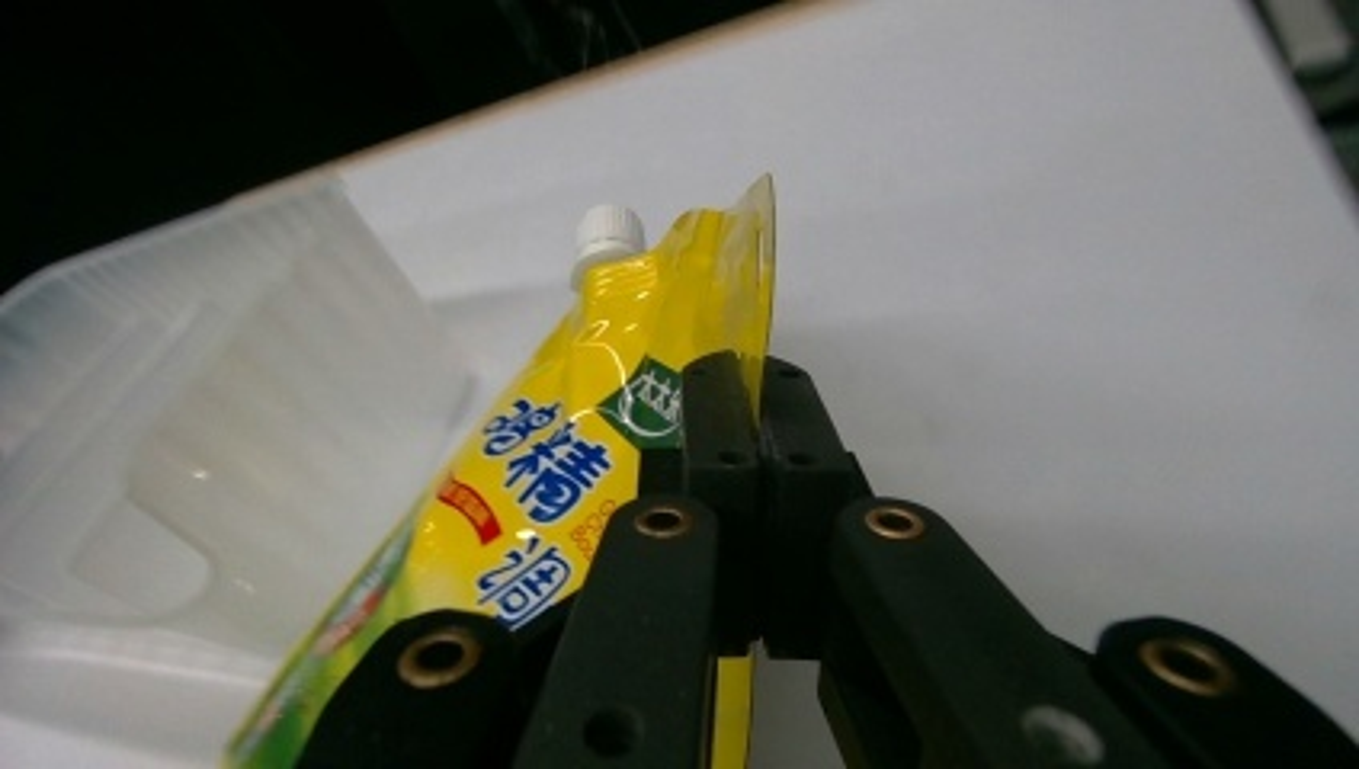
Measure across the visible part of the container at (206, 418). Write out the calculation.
True size ≈ 16.4 cm
Opposite edges: (235, 203), (235, 648)
Size in pixels = 648 − 203 = 445 px
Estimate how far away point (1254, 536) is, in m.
0.14
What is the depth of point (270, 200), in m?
0.26
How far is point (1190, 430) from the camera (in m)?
0.16
